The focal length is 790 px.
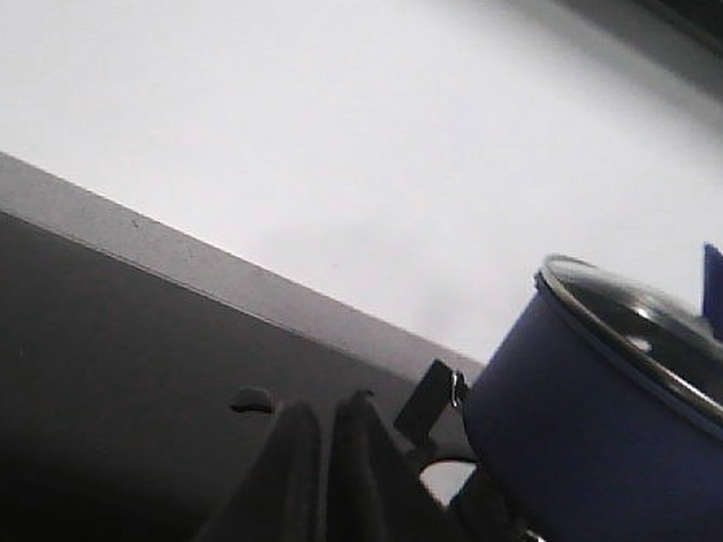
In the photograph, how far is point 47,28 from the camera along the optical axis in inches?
20.31

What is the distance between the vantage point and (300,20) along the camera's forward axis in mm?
536

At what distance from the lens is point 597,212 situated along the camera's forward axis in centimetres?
63.9

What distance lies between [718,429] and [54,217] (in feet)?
1.32

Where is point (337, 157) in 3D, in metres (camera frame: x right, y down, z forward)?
(-0.018, -0.084, 0.584)

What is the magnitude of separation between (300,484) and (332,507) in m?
0.01

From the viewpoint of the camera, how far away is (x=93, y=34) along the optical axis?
52.2 centimetres

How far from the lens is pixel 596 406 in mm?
322

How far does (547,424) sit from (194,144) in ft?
1.11

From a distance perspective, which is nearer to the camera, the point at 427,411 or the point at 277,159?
the point at 427,411

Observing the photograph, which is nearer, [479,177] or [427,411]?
[427,411]

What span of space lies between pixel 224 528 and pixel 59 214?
0.49 m

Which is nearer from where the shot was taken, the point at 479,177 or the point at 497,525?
the point at 497,525

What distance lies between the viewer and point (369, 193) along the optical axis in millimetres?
601

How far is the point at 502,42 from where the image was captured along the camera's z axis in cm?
56.6

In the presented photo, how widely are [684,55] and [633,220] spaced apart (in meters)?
0.13

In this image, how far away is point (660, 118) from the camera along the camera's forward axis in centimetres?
61.2

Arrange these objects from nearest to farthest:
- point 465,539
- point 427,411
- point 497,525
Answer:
point 465,539 < point 497,525 < point 427,411

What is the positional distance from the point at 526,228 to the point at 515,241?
14 mm

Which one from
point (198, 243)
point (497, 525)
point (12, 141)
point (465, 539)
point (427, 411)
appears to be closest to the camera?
point (465, 539)

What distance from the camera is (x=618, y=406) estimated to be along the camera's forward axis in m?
0.32

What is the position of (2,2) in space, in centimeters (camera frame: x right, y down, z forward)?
(-23.3, -17.4, 50.5)

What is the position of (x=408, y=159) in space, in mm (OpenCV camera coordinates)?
(35, -83, 593)
